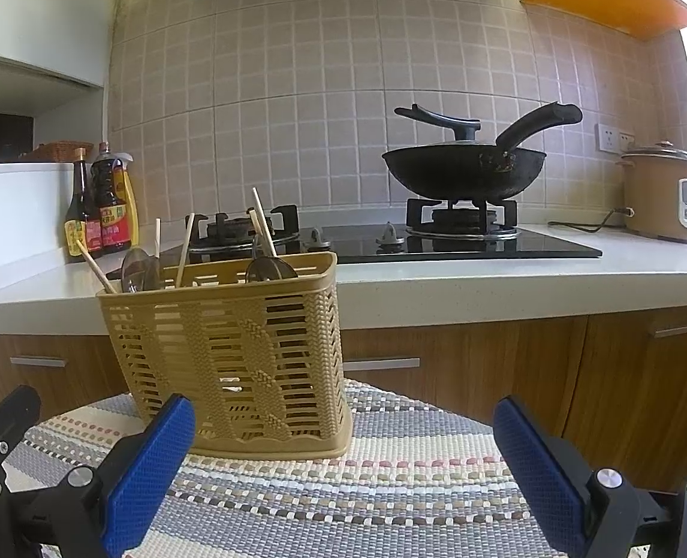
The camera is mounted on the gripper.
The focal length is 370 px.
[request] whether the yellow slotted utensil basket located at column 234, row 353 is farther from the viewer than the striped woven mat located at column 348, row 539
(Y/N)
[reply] Y
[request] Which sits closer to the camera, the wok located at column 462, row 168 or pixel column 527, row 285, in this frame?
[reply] Pixel column 527, row 285
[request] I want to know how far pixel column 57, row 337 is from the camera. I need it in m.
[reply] ~0.394 m
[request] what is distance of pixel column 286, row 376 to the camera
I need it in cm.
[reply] ~24.3 cm
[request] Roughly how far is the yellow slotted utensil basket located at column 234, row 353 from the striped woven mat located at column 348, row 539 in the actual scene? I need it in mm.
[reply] ~143 mm
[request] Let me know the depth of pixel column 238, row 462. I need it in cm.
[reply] ~25.8 cm
